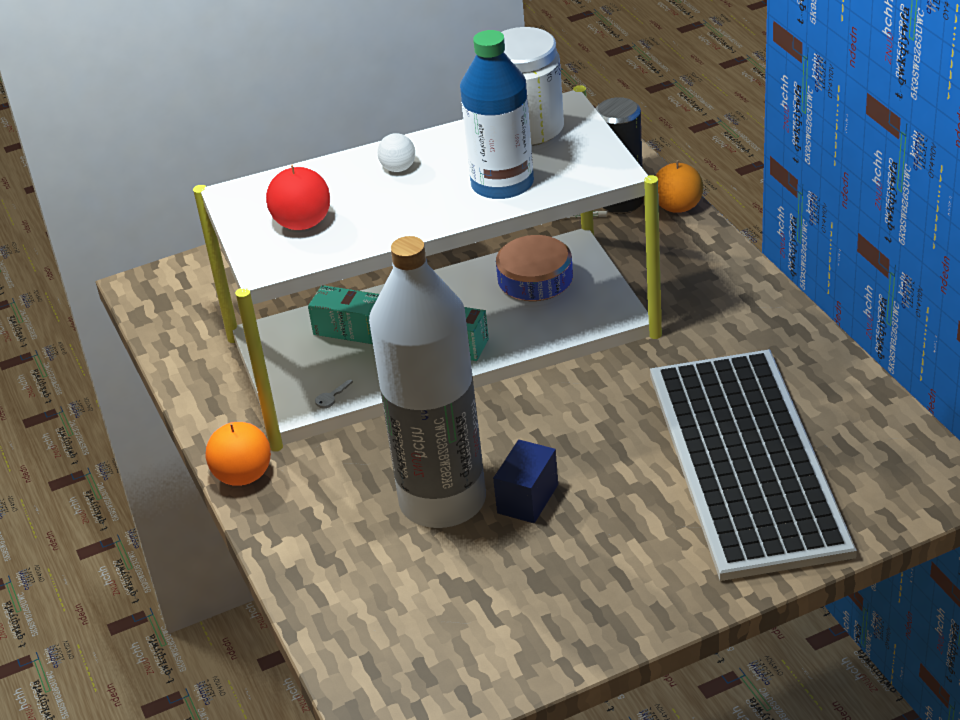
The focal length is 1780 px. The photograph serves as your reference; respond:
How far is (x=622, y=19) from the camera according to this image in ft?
14.000

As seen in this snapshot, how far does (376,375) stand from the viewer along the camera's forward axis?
1.897 meters

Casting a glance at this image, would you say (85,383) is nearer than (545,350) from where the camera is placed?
No

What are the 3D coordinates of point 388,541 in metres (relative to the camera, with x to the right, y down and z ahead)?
(-0.089, 0.177, 1.731)

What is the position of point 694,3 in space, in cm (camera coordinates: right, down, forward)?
(51.9, -86.3, 429.6)

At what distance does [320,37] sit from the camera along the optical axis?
2373 mm

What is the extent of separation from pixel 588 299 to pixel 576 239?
4.48 inches

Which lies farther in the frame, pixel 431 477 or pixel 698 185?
pixel 698 185

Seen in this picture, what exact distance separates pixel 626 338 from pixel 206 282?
508mm

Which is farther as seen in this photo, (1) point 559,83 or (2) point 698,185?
(2) point 698,185

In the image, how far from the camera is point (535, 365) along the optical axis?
1.904 meters

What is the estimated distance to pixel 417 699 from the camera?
5.176 ft

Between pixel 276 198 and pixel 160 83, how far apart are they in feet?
2.055

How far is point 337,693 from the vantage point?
1.591 m

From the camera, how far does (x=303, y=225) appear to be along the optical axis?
1767 millimetres

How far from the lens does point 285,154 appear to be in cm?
245.4

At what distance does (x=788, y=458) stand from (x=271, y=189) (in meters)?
0.576
